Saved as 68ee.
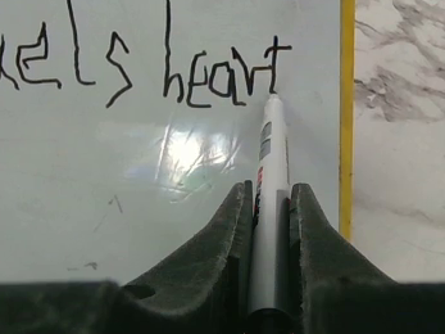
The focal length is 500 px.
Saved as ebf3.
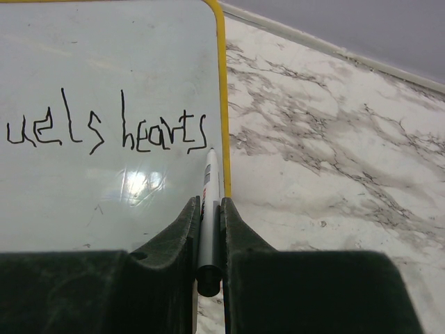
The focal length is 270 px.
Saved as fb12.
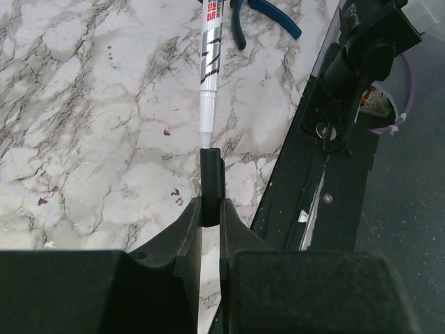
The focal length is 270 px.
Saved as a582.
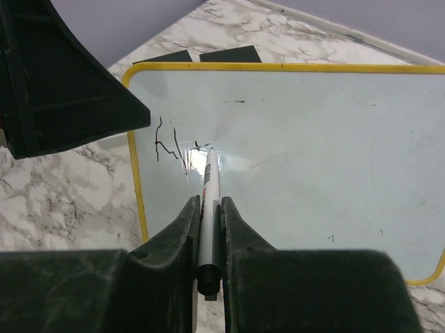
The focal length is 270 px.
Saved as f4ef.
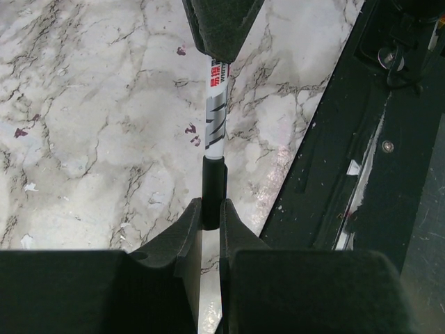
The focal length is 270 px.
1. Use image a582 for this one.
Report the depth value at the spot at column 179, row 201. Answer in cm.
25.5
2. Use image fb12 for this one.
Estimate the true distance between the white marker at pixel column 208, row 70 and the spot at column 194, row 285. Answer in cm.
9.8
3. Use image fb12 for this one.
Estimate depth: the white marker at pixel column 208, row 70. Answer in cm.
13.4
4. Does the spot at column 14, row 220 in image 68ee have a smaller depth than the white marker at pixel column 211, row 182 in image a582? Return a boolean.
false
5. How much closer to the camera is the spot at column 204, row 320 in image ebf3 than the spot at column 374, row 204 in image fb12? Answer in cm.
10.5
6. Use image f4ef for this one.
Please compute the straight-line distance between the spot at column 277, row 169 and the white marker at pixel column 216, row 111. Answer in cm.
13.3
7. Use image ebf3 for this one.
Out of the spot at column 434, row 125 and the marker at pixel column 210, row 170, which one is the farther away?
spot at column 434, row 125
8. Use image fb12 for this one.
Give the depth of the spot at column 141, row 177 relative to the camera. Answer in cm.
30.8
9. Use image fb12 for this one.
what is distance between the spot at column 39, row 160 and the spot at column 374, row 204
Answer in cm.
40.4
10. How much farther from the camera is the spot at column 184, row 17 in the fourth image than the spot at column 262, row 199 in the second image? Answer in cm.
26.4
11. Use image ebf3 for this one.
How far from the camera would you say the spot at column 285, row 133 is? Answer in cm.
36.1
